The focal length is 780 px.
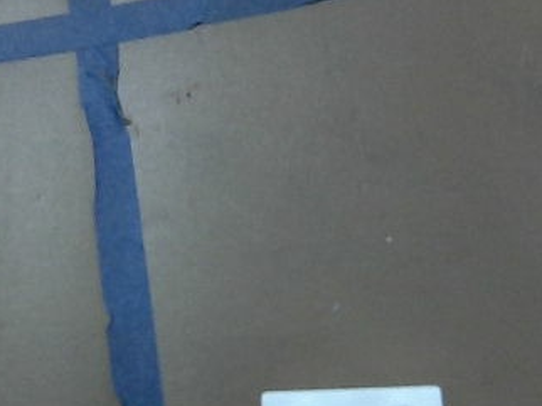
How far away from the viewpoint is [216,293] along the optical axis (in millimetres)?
163

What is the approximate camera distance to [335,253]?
165 mm

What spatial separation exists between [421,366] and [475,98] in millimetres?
60

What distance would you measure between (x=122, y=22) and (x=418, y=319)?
96 mm

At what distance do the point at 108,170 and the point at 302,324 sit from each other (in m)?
0.054

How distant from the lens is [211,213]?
6.64 inches

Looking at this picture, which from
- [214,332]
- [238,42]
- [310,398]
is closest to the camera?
[310,398]

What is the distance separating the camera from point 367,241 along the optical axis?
165 millimetres

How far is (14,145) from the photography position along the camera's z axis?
17.6cm

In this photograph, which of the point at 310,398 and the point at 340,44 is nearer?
the point at 310,398

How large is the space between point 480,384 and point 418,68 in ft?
0.231

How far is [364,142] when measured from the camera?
0.566 feet

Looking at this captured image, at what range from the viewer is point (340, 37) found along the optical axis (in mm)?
181

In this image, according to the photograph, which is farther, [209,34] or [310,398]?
[209,34]

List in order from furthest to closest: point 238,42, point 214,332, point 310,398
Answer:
point 238,42 > point 214,332 > point 310,398

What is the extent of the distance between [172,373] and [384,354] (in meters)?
0.043

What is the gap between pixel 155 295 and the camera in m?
0.164

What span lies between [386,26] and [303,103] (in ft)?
0.088

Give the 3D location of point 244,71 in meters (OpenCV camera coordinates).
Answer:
(-0.006, -0.030, 0.179)

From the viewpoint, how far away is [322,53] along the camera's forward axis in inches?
7.07

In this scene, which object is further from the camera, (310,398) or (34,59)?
(34,59)

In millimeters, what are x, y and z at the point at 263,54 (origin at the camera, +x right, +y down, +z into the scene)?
(-2, -34, 180)

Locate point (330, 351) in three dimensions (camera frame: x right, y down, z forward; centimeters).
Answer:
(1.2, 3.0, 15.8)
